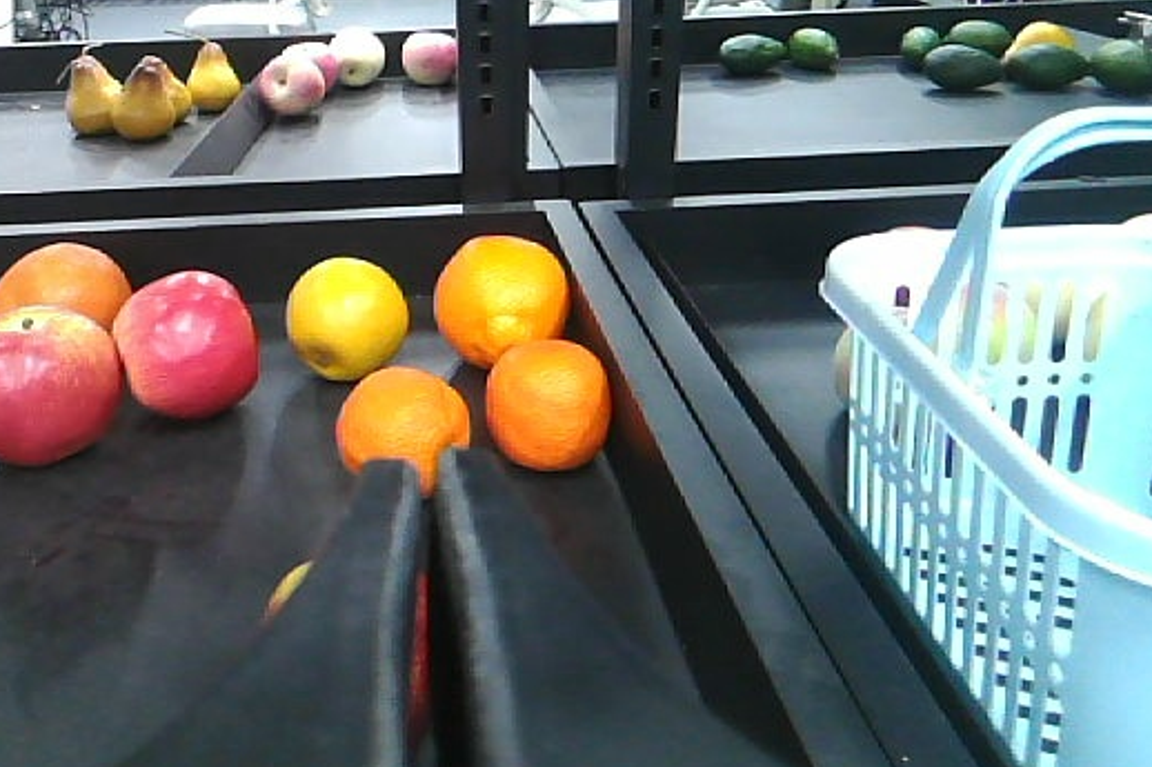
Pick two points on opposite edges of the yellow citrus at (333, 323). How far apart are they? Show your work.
True size ≈ 8.2 cm
Opposite edges: (292, 344), (401, 290)
Apparent size = √((401 − 292)² + (344 − 290)²) = 122 px
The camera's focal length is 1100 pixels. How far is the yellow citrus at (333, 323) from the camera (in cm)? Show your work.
Distance from the camera = focal length × true size ÷ apparent size = 1100 × 8.2 ÷ 122 = 73.9 cm
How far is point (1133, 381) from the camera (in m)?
0.564
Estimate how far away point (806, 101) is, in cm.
142.1
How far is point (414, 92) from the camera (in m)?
1.561
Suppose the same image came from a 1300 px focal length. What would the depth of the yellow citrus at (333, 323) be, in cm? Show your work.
Distance from the camera = focal length × true size ÷ apparent size = 1300 × 8.2 ÷ 122 = 87.4 cm
